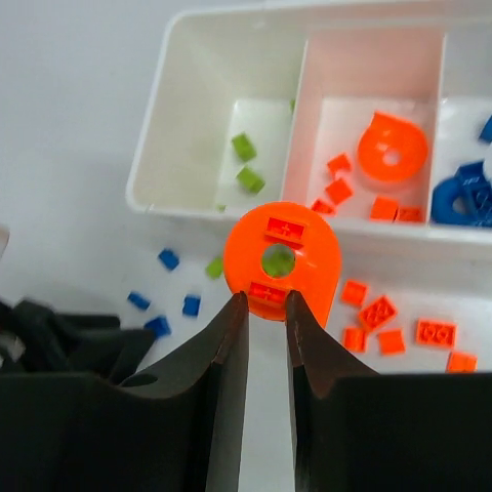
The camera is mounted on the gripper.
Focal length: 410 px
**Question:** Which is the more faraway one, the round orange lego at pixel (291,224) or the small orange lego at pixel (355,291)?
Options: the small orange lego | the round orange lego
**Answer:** the small orange lego

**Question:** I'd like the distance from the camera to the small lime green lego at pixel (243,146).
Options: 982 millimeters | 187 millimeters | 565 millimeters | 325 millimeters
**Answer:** 325 millimeters

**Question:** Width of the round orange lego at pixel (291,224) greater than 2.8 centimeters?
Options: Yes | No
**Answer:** Yes

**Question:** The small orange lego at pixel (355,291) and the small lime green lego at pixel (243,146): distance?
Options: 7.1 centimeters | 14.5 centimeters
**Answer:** 14.5 centimeters

